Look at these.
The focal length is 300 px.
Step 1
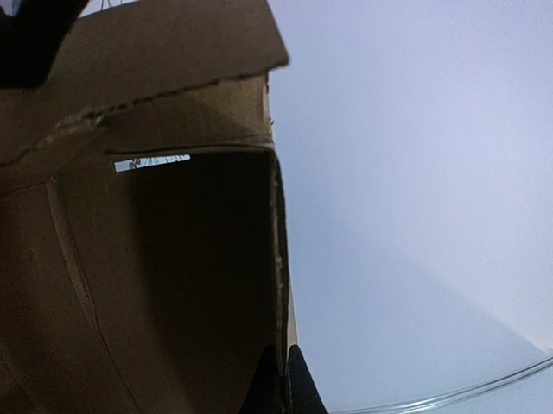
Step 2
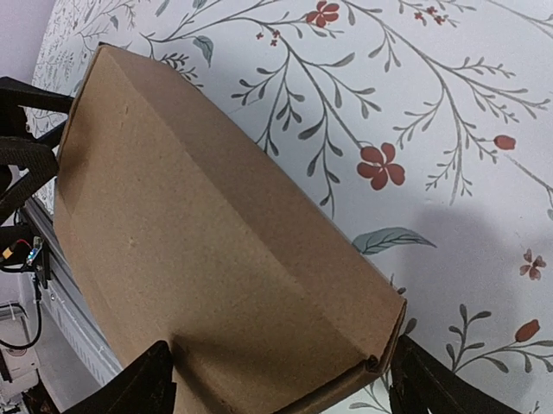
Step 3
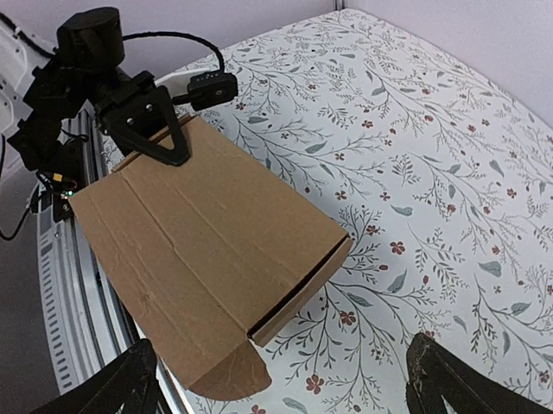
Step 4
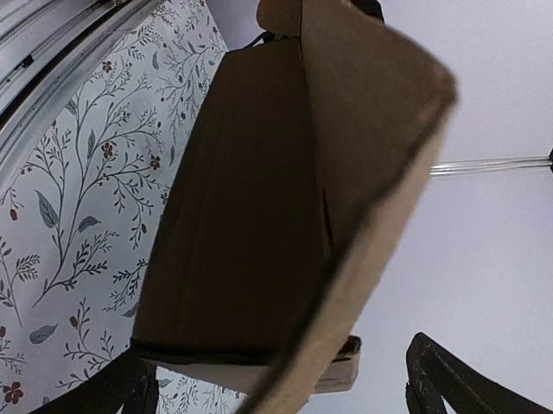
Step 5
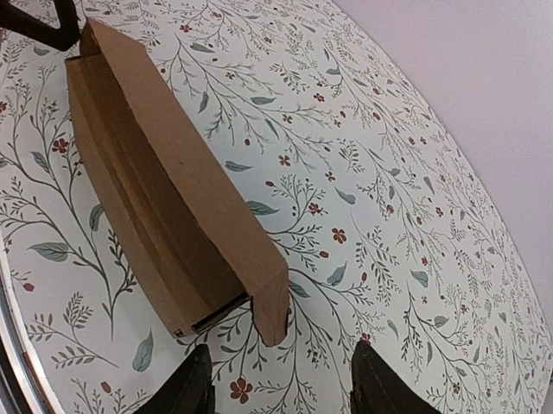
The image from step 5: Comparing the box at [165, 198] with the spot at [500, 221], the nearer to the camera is the box at [165, 198].
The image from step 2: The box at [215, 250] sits 0.08 m from the camera.
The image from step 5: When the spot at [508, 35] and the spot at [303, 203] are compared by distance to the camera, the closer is the spot at [303, 203].
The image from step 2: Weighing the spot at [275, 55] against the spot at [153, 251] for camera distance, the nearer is the spot at [153, 251].
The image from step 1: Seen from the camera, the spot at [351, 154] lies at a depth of 0.59 m.
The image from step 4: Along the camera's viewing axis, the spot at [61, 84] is 0.20 m out.
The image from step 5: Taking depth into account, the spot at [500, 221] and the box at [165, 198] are 0.62 m apart.
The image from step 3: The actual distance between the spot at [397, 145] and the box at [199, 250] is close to 0.32 m.
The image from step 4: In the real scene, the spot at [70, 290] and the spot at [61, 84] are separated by 0.18 m, point to point.
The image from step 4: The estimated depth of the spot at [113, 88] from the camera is 0.26 m.
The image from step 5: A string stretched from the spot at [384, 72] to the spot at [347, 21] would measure 0.19 m.
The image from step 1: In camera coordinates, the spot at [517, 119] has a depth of 0.54 m.
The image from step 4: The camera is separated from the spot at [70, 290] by 0.20 m.
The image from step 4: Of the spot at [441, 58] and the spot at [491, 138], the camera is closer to the spot at [441, 58].
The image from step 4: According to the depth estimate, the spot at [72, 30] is 0.20 m from the camera.
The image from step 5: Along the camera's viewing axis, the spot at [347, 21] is 0.59 m out.
